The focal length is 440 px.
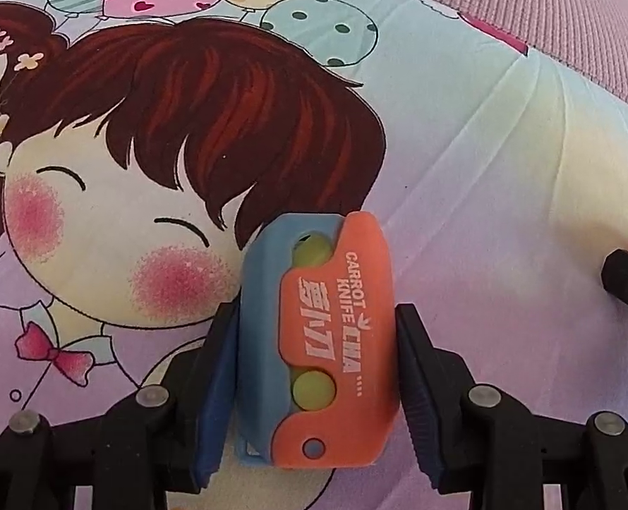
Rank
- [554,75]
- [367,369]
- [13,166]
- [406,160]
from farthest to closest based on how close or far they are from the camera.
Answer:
[554,75], [406,160], [13,166], [367,369]

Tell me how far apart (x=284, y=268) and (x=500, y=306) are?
0.079 metres

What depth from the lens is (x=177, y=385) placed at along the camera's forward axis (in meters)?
0.086

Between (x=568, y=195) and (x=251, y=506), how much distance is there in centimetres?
17.5

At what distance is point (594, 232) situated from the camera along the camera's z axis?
16.5 centimetres

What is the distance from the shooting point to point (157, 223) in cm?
13.0

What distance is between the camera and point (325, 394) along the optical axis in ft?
0.330

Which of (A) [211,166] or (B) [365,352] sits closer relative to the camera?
(B) [365,352]

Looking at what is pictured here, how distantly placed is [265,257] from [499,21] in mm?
268

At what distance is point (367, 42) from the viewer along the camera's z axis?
0.629ft

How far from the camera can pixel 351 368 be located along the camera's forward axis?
0.103 metres

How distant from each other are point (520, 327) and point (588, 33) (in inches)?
12.16

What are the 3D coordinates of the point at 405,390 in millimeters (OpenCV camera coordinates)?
(22, 33, 99)

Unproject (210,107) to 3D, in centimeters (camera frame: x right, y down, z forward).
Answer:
(-3.9, -5.4, 15.2)

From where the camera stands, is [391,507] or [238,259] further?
[238,259]

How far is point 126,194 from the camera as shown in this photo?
0.131 meters

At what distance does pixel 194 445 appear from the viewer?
0.233 ft

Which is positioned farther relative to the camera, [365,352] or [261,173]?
[261,173]

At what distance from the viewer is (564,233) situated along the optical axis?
161 millimetres

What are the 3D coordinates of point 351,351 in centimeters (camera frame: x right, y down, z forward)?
(0.9, 2.4, 10.4)

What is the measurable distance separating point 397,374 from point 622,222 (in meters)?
0.151

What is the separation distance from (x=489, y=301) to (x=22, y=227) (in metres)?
0.159

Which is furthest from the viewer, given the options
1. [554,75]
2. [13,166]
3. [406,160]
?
[554,75]
